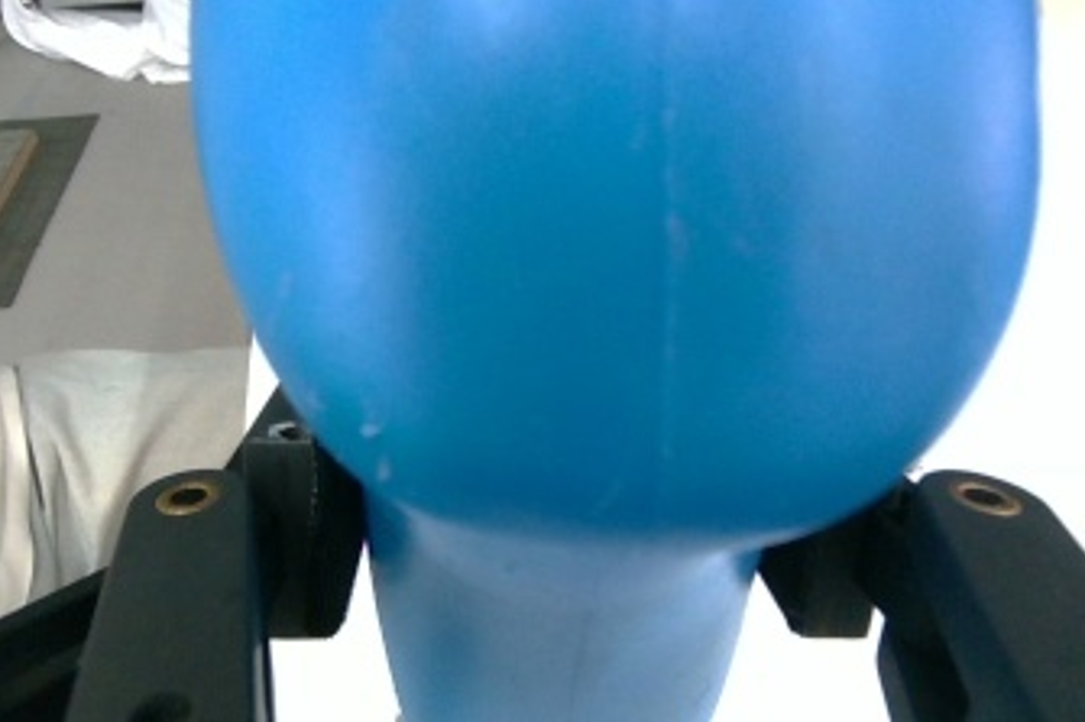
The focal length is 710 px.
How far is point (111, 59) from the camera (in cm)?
173.9
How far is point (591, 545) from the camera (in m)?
0.056
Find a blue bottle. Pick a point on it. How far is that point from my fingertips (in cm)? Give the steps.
Where the fingertips would meet: at (531, 374), depth ≈ 11.2 cm
Blue bottle: at (620, 179), depth ≈ 4.3 cm
Forward = object depth - fingertip depth = 4.3 - 11.2 = -6.9 cm
Right of the fingertips ≈ 0.0 cm
Down from the fingertips ≈ -1.6 cm
Distance = sqrt(forward^2 + right^2 + down^2) = sqrt((-6.9)^2 + 0.0^2 + (-1.6)^2) = 7.1 cm
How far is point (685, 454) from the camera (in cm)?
5.0
